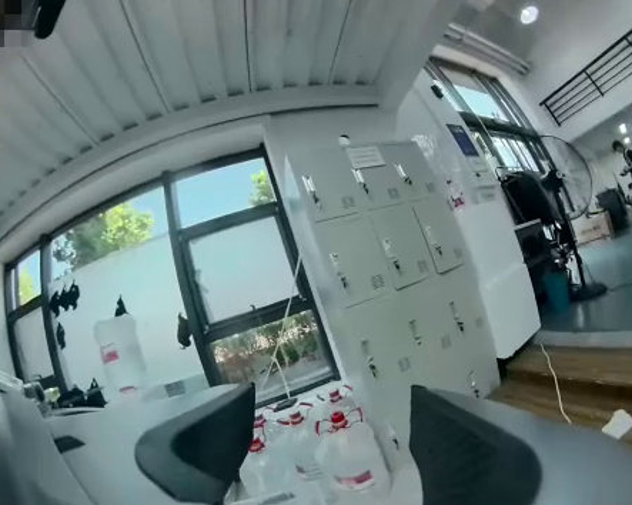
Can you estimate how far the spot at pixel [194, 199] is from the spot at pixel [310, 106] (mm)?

Just about 1361 millimeters.

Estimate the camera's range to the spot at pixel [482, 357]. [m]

Its depth is about 1.001 meters.

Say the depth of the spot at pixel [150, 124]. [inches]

The camera is 59.8 inches from the spot at pixel [150, 124].

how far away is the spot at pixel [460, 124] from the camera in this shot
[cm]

I'd say 226.6 centimeters.

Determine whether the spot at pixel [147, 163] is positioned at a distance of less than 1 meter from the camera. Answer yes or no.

no

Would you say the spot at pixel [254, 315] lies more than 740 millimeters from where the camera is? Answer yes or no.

yes

